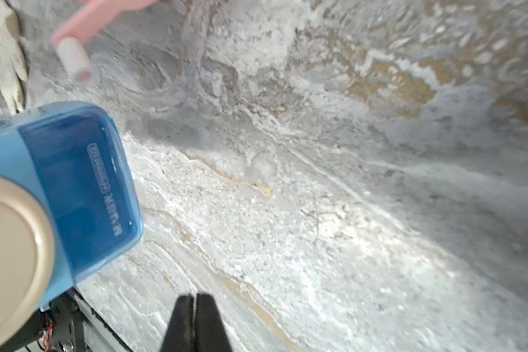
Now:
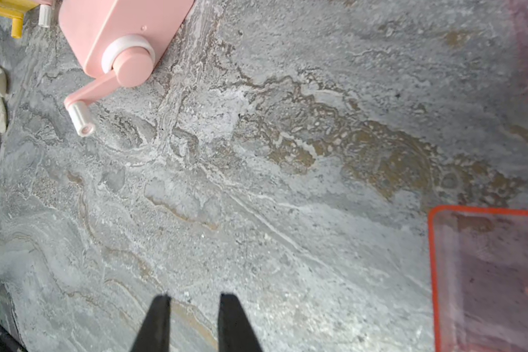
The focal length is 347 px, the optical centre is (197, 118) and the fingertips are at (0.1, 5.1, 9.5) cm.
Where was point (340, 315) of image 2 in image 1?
[480, 332]
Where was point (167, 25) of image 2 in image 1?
out of view
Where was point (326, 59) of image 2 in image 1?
out of view
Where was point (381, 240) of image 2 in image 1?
out of view
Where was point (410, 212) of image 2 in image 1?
out of view
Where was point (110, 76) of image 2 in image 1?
out of view
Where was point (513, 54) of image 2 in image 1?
out of view
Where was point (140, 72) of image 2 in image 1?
out of view
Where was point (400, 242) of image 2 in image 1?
out of view
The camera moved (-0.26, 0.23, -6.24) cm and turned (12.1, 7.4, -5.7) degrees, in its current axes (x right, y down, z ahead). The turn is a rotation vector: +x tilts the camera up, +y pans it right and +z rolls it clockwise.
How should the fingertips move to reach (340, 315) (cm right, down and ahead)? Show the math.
Same point in image 1: (480, 332)
Lens distortion: small
Without the rotation = (480, 332) rotated by (-12.1, -7.4, 5.7) degrees = (426, 451)
Shift in y = 451 - 315 = 136 px
Pixels from centre = 451 - 118 = 333 px
Depth = (focal length * move down - pixels from centre * move ahead) / shift = (347 * 0.23 - 333 * (-6.24)) / 136 = (79.81 - (-2077.92)) / 136 = 2157.73 / 136 = 15.9 cm
Right of the camera ≈ 6.6 cm
Down from the camera ≈ 8.4 cm
Offset = (right, down, depth) - fingertips = (6.6, 8.4, 15.9) - (0.1, 5.1, 9.5) = (6.5, 3.3, 6.4) cm
Between the fingers? no
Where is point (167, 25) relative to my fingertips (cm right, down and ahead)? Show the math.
Same point in image 1: out of view, so can't triangulate
Depth by eye ≈ 23.5 cm
Right of the camera ≈ -2.1 cm
Down from the camera ≈ -5.9 cm
Offset = (right, down, depth) - fingertips = (-2.1, -5.9, 23.5) - (0.1, 5.1, 9.5) = (-2.2, -11.0, 14.0) cm
Between the fingers? no
